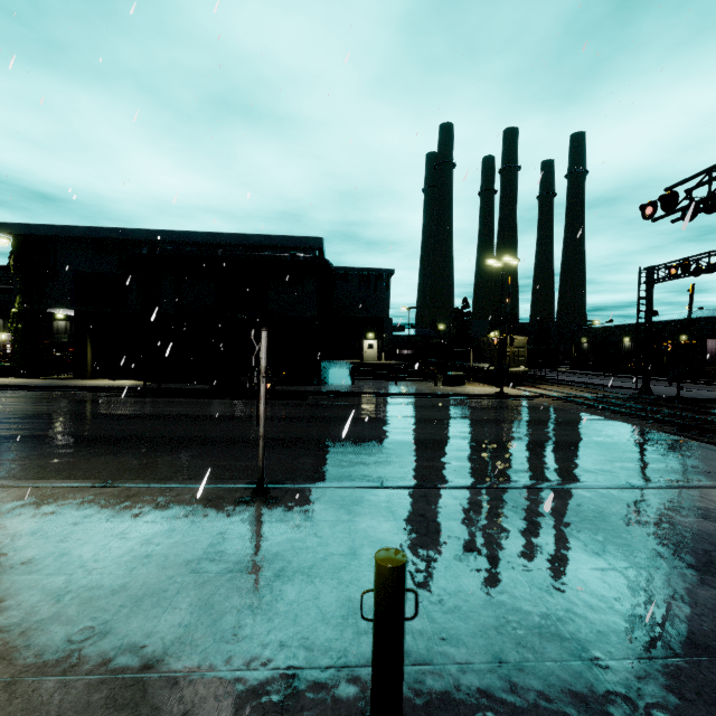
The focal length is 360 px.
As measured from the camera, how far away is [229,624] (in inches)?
129

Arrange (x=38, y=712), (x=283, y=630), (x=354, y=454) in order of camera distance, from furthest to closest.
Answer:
1. (x=354, y=454)
2. (x=283, y=630)
3. (x=38, y=712)

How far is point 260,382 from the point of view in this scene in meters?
6.54

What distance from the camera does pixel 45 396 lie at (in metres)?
18.7

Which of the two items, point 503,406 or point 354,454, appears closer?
point 354,454

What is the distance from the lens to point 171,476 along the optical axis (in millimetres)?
7734

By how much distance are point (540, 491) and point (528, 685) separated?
447cm

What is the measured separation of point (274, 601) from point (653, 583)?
166 inches

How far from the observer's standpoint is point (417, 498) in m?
6.24

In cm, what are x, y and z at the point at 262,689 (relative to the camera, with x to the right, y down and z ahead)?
(-71, 246, 266)

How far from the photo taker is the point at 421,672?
2.84m

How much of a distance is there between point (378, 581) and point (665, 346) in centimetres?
3025

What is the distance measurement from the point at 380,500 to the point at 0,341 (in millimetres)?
47054

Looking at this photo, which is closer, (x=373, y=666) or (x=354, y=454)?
(x=373, y=666)

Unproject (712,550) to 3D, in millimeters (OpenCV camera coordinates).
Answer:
(4717, 2571, 4770)

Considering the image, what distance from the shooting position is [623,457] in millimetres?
10172

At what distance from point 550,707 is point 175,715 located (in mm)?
2653

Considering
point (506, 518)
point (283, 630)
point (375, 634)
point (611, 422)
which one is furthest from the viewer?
point (611, 422)

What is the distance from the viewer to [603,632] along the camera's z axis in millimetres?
3301

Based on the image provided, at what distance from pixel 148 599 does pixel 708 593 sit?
593 centimetres

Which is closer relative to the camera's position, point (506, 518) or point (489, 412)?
point (506, 518)

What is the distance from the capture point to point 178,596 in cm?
362

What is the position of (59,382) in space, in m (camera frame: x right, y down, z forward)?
(-19.57, 1.58, 23.50)
